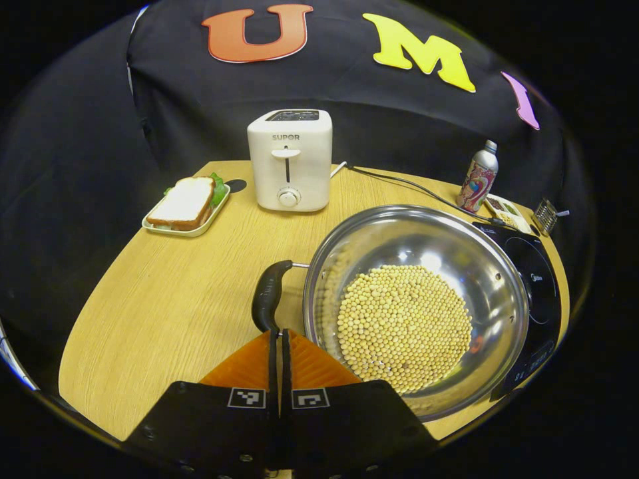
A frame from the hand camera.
> So how far away from us is the spot at pixel [448, 193] in this picture?
42.8 cm
> I want to know how far the spot at pixel [247, 305] is from the camera.
21.2 cm
> Need to know if the spot at pixel [442, 148] is further from the camera than the spot at pixel [292, 84].
yes
> Estimate how far from the lens the spot at pixel [255, 350] is.
10.7 cm
> Which is closer to where the photo was taken from, the spot at pixel [429, 336] or the spot at pixel [267, 207]?
the spot at pixel [429, 336]
